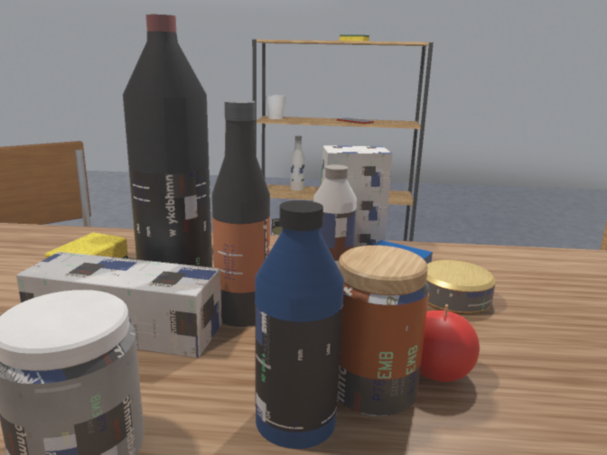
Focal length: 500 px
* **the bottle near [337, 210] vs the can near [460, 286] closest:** can
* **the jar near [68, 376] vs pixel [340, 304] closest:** jar near [68, 376]
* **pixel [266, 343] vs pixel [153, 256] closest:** pixel [266, 343]
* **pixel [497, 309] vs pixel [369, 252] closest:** pixel [369, 252]
